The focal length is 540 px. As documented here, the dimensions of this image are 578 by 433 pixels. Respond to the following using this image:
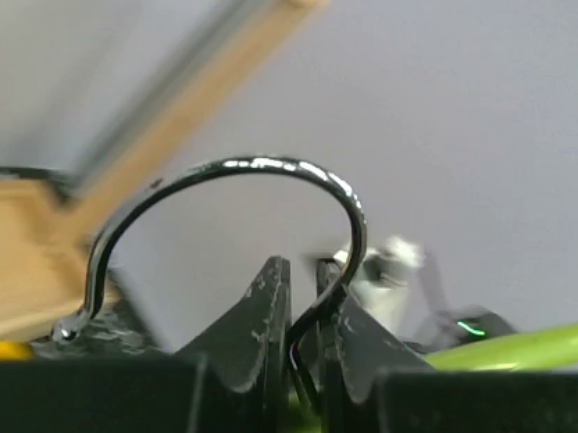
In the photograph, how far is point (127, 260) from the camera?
98.8 cm

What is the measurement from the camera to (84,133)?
95.0 cm

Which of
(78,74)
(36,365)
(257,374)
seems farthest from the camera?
(78,74)

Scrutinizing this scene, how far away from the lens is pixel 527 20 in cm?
72.3

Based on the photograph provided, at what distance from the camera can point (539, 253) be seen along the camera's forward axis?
2.389 ft

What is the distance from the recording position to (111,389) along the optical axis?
0.03m

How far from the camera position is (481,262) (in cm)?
76.1

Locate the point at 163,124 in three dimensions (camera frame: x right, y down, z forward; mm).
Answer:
(-171, -127, 745)

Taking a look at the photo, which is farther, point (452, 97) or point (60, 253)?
point (60, 253)

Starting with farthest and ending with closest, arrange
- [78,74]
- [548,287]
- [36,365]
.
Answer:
[78,74] > [548,287] > [36,365]

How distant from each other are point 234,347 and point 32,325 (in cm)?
69.3

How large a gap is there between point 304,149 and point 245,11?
25.2 centimetres

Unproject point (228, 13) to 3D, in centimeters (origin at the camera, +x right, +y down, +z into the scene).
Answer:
(-9.9, -33.4, 88.4)

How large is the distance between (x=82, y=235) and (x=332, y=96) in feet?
1.44

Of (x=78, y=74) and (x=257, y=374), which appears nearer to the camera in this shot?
(x=257, y=374)

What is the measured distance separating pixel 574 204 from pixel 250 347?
0.73m

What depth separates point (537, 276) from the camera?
0.73 metres

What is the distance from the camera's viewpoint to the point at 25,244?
0.83 metres

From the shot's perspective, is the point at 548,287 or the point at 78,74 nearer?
the point at 548,287

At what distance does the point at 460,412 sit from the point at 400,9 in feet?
2.76

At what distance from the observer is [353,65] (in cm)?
82.6

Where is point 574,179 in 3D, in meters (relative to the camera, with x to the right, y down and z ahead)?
(0.384, -0.049, 0.706)

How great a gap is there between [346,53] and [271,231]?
30.8 centimetres
